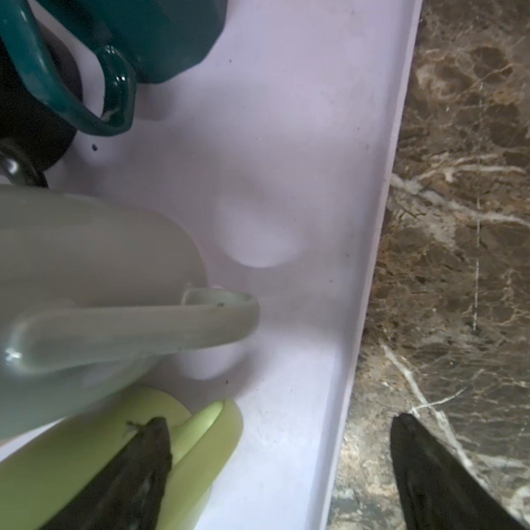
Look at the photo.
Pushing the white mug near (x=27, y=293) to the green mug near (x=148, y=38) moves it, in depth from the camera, farther
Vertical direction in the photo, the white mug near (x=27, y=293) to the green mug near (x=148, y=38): up.
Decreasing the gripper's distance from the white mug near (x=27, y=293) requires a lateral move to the left.
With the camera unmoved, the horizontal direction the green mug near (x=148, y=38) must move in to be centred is right.
